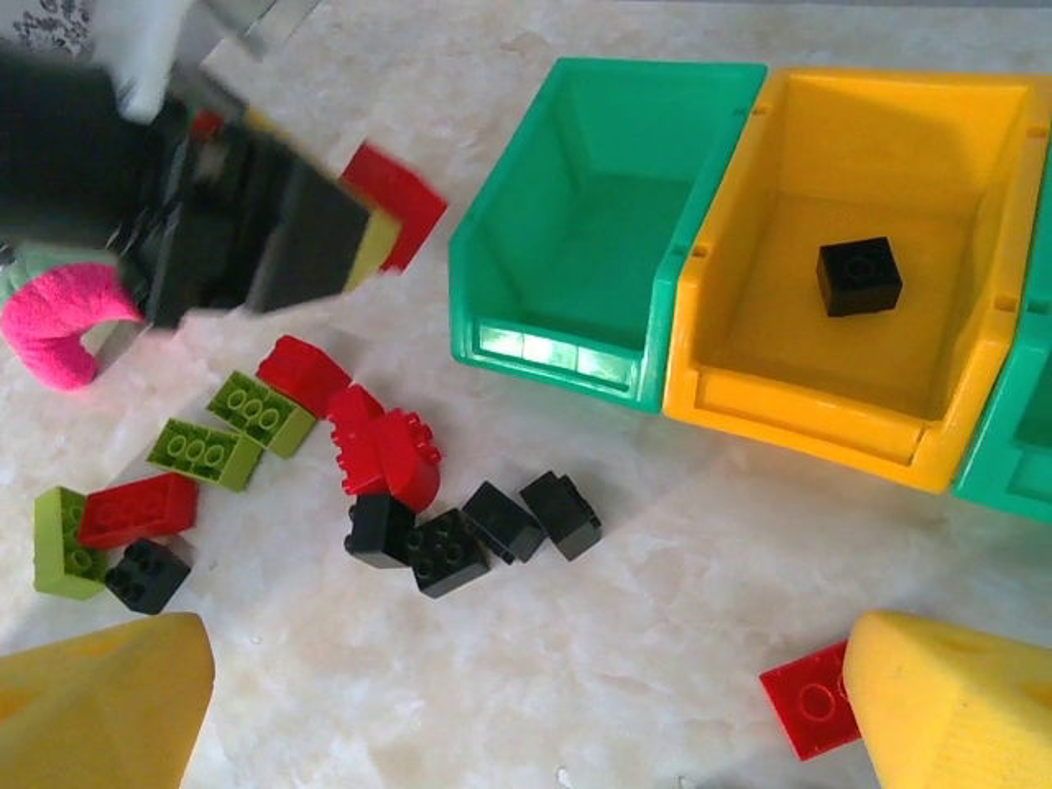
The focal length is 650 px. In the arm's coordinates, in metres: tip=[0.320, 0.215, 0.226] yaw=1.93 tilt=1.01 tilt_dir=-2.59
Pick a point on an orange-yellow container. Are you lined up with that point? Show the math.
Orange-yellow container: pixel (922, 160)
Where the gripper would land if lowered vertically: (676, 731)
Error right in the picture: about 0.158 m
Error up in the picture: about 0.249 m
Picture right, in the arm's axes = (cos(yaw), sin(yaw)) = (cos(1.93), sin(1.93)) = (-0.352, 0.936)
Picture up, in the arm's axes = (-sin(yaw), cos(yaw)) = (-0.936, -0.352)
Move = error right * picture right + error up * picture up = 0.158 * (-0.352, 0.936) + 0.249 * (-0.936, -0.352) = (-0.289, 0.060) m
New position = tip + move = (0.320, 0.215) + (-0.289, 0.060) = (0.031, 0.275) m
Distance to move = sqrt((-0.289)^2 + 0.060^2) = 0.295 m
Lined up (within 0.02 m)? 0.295 >= 0.02, so no
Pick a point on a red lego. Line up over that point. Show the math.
Red lego: pixel (806, 689)
Where the gripper would land if lowered vertically: (676, 731)
Error right in the picture: about 0.053 m
Error up in the picture: about 0.012 m
Picture right, in the arm's axes = (cos(yaw), sin(yaw)) = (cos(1.93), sin(1.93)) = (-0.352, 0.936)
Picture up, in the arm's axes = (-sin(yaw), cos(yaw)) = (-0.936, -0.352)
Move = error right * picture right + error up * picture up = 0.053 * (-0.352, 0.936) + 0.012 * (-0.936, -0.352) = (-0.030, 0.045) m
New position = tip + move = (0.320, 0.215) + (-0.030, 0.045) = (0.290, 0.260) m
Distance to move = sqrt((-0.030)^2 + 0.045^2) = 0.054 m
Already lined up (within 0.02 m)? 0.054 >= 0.02, so no
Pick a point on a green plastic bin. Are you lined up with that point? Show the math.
Green plastic bin: pixel (571, 242)
Where the gripper would land if lowered vertically: (676, 731)
Error right in the picture: about -0.031 m
Error up in the picture: about 0.276 m
Picture right, in the arm's axes = (cos(yaw), sin(yaw)) = (cos(1.93), sin(1.93)) = (-0.352, 0.936)
Picture up, in the arm's axes = (-sin(yaw), cos(yaw)) = (-0.936, -0.352)
Move = error right * picture right + error up * picture up = -0.031 * (-0.352, 0.936) + 0.276 * (-0.936, -0.352) = (-0.247, -0.126) m
New position = tip + move = (0.320, 0.215) + (-0.247, -0.126) = (0.073, 0.089) m
Distance to move = sqrt((-0.247)^2 + (-0.126)^2) = 0.277 m
Lined up (within 0.02 m)? 0.277 >= 0.02, so no
